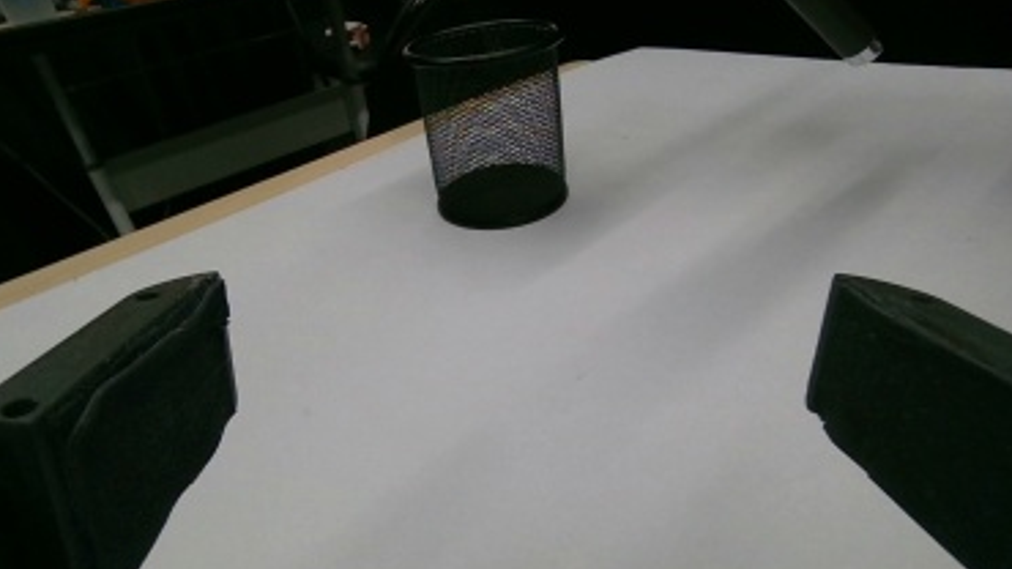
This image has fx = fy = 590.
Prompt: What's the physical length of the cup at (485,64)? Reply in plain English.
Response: The true length of the cup at (485,64), not its pixel size, is 119 mm.

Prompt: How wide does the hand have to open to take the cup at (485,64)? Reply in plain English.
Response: Side to side, the width of the cup at (485,64) is about 75 mm.

